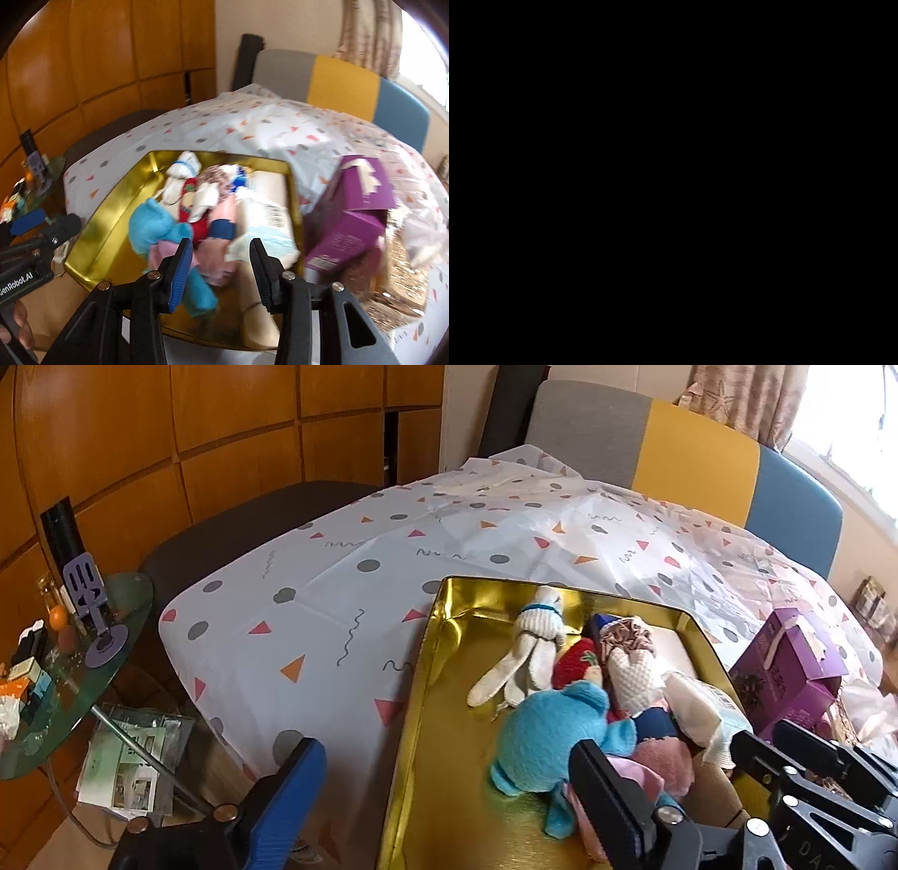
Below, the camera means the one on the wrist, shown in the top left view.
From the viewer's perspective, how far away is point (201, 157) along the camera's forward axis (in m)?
0.32

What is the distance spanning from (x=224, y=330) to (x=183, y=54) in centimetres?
144.2

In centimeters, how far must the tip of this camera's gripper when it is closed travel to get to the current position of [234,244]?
3.1

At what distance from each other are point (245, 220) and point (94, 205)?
12.16 inches

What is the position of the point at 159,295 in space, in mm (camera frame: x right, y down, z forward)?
(-28, 46, 65)

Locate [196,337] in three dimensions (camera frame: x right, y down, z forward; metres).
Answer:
(-0.027, 0.154, 0.139)

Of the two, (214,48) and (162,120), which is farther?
(214,48)

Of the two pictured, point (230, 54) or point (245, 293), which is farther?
point (230, 54)

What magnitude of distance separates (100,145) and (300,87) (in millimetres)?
1016

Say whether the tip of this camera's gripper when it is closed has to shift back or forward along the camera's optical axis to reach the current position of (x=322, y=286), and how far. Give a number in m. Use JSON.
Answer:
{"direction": "back", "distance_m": 0.062}

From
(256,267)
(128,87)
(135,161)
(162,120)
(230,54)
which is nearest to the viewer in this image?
(256,267)

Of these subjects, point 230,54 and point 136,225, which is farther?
point 230,54

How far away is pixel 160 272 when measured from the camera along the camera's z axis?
0.08 m

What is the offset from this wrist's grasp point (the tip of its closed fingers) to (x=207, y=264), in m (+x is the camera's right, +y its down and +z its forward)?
(-0.015, 0.035, 0.041)

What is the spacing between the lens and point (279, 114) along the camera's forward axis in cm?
52.0

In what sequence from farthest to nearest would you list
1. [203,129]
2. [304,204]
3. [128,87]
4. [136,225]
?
[128,87] > [203,129] > [304,204] > [136,225]

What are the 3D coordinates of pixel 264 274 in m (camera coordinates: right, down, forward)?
(0.022, 0.039, 0.077)

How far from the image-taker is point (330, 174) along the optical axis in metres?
0.34

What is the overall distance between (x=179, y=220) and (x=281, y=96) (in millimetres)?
959

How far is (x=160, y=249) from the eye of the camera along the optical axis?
0.585 feet

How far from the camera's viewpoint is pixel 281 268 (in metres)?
0.08

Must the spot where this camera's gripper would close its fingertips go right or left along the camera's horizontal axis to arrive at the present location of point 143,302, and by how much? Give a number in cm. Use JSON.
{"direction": "left", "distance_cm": 3.2}

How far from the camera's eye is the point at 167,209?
0.823 ft

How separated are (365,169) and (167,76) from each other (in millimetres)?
1251

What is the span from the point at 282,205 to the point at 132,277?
0.24m

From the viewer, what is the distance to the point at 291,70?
73.0 cm

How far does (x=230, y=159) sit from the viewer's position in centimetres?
31.0
